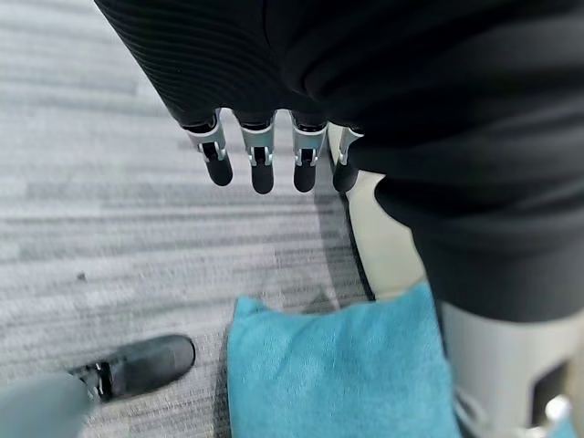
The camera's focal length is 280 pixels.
1. For pixel <255, 213> and pixel <444, 351>, whose distance to the camera is larger?
Pixel <255, 213>
2. For pixel <539, 322> and pixel <348, 278>, whose distance to the camera is larger?
Pixel <348, 278>
3. For pixel <523, 374> and pixel <330, 252>, whose distance to the camera is larger?
Pixel <330, 252>
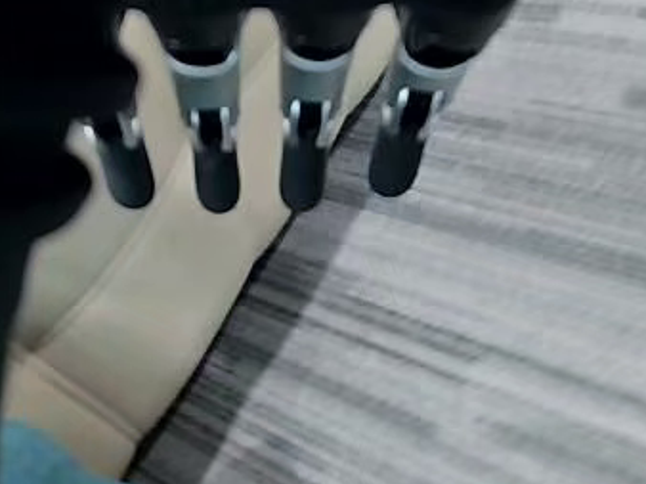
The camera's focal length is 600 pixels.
4. For pixel <285, 196> and pixel <132, 71>, whose distance to the camera is larger?
Pixel <285, 196>
5. For pixel <400, 115> and pixel <169, 37>, whose distance to the camera is larger?
Pixel <400, 115>
6. For pixel <176, 46> and pixel <346, 203>, whose distance to the camera is larger?
Pixel <346, 203>
